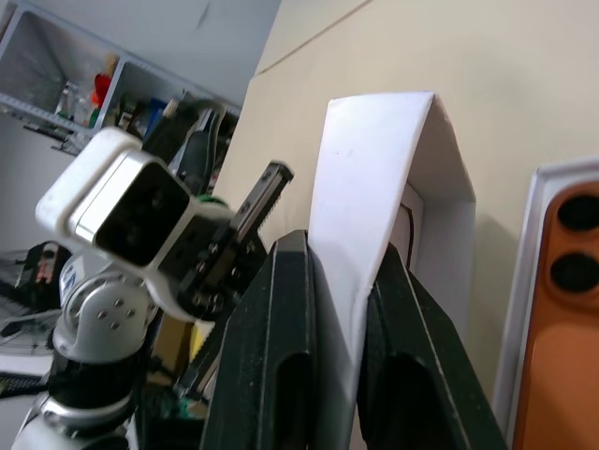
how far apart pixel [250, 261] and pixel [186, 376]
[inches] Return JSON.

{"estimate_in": 2.6}

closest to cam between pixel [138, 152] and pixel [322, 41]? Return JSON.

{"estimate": "pixel [138, 152]"}

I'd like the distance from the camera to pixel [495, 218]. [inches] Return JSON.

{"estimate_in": 6.2}

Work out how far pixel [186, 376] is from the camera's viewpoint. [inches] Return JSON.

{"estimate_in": 7.2}

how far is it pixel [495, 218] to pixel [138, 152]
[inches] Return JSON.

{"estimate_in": 5.9}

